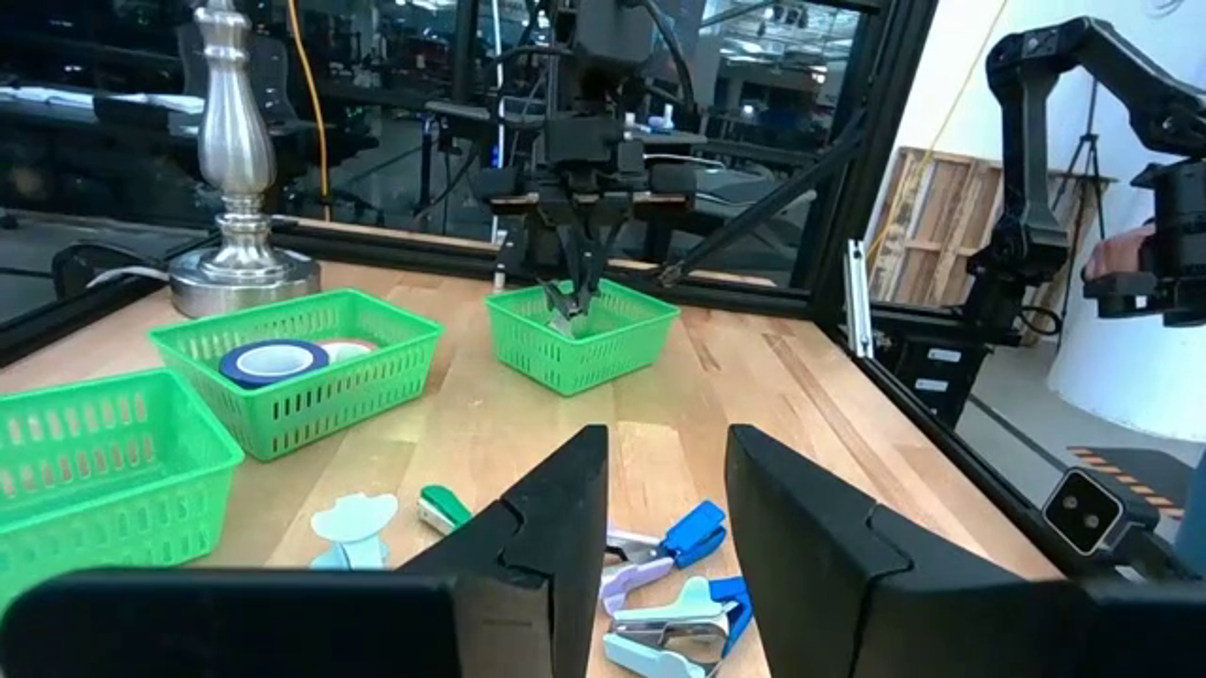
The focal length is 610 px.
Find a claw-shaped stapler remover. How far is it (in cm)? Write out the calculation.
Pixel: (709, 614)
Endpoints: (611, 627), (745, 627)
Apparent size = 745 − 611 = 134 px
Actual size ≈ 6.5 cm
Distance = focal length × actual size ÷ apparent size = 610 × 6.5 ÷ 134 = 29.6 cm
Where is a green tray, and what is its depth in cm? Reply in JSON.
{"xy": [283, 415], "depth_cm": 36.9}
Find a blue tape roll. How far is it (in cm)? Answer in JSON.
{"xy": [270, 360], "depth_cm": 40.1}
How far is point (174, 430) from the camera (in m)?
0.345
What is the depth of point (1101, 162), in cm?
297.1
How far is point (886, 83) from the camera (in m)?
0.671
